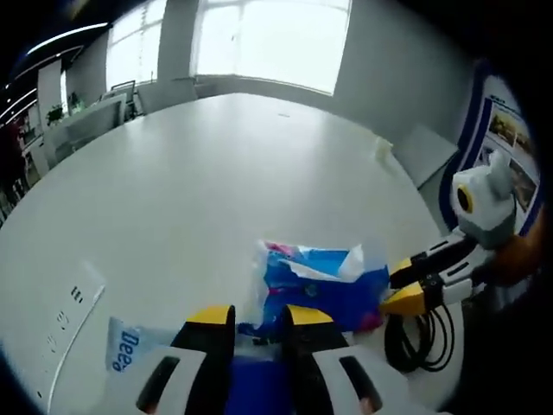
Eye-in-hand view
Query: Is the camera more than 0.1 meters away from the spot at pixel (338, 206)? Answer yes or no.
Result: Yes.
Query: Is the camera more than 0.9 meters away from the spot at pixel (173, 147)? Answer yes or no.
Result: No.
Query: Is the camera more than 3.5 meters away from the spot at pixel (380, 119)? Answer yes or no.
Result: No.
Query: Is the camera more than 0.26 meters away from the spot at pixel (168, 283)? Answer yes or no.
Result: No.
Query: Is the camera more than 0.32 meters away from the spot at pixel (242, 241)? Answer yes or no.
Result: No.
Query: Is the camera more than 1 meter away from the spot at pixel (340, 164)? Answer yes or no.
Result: No.
